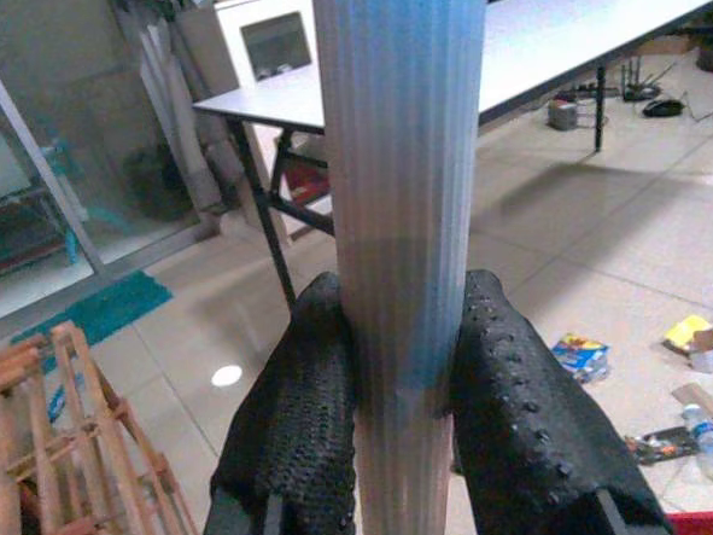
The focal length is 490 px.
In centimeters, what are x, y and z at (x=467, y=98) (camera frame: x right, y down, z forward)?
(1.4, -2.2, 6.3)

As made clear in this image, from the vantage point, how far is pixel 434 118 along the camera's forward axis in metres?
0.061

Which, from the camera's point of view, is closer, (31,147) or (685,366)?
(685,366)

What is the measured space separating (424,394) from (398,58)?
5.3 centimetres

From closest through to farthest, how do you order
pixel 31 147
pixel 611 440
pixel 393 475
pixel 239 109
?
pixel 611 440 → pixel 393 475 → pixel 239 109 → pixel 31 147

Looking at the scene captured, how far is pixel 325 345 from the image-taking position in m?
0.074

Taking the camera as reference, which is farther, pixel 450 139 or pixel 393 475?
pixel 393 475

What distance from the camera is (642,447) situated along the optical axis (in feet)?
2.969

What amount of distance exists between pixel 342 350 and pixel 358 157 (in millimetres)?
30

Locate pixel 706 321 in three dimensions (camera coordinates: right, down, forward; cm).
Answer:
(80.7, 12.5, 112.7)

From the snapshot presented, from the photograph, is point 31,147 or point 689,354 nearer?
point 689,354

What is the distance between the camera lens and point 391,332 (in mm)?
77

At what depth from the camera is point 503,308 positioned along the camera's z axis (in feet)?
0.278

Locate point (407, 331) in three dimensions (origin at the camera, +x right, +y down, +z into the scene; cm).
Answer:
(0.8, 1.0, 7.6)

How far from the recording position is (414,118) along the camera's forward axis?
60 mm

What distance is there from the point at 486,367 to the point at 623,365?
117.1 centimetres

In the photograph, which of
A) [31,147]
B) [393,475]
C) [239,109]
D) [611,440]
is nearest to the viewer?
[611,440]

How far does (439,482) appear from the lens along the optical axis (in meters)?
0.105

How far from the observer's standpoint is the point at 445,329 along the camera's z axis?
7.6cm

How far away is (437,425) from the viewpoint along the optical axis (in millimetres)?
90

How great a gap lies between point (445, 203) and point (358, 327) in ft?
0.084

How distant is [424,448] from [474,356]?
28mm

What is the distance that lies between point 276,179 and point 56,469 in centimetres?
65.9
